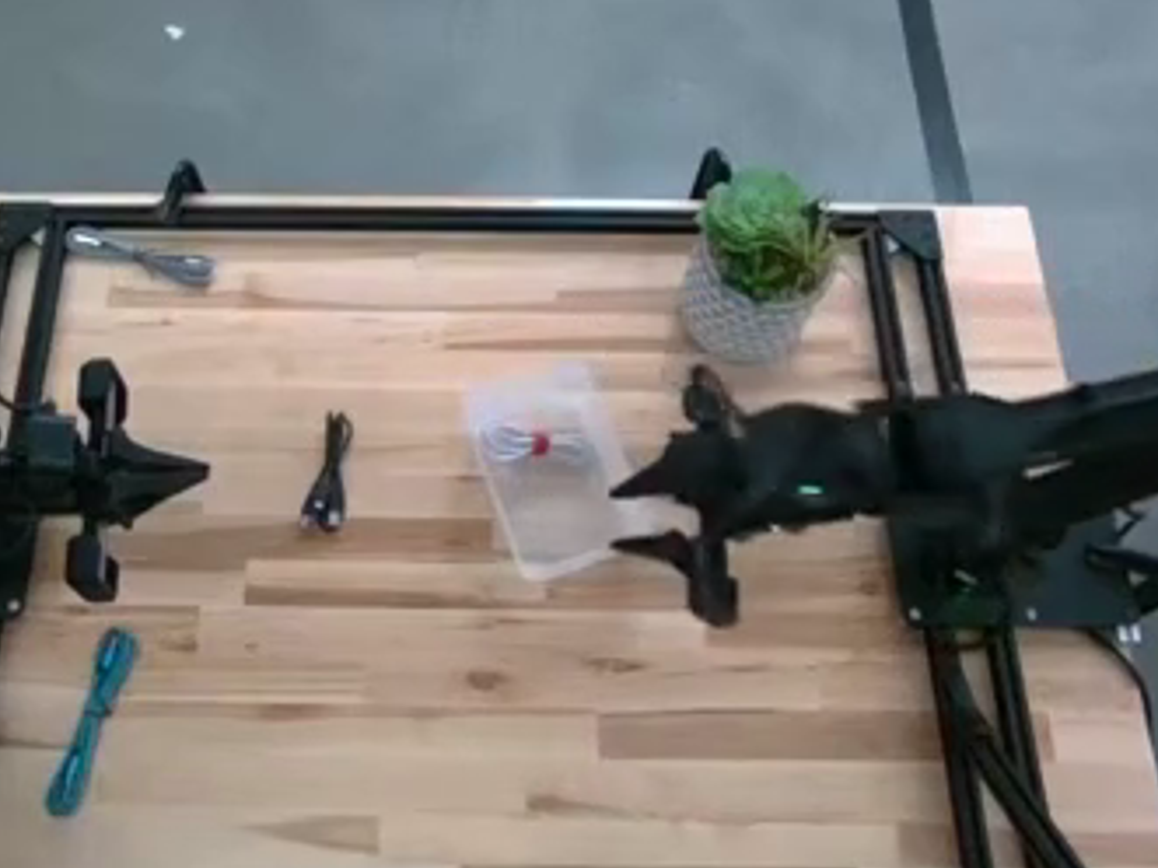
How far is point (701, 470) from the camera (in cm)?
76.9
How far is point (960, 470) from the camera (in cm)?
72.7
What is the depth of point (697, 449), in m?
0.776
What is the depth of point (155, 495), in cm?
88.2
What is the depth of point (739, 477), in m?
0.792
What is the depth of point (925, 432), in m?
0.745
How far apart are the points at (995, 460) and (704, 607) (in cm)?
21.4
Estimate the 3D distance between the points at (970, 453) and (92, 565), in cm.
61.7
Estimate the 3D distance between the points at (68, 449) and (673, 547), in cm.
44.7
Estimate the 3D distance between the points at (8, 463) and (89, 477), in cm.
6.1
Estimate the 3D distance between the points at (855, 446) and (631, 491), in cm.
21.7
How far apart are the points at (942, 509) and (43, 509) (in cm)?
64.9
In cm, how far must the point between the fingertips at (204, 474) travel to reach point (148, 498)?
4.9
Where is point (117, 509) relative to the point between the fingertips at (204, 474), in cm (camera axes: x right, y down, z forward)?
-6.0, 2.5, -3.2
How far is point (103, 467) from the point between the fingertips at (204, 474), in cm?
8.0
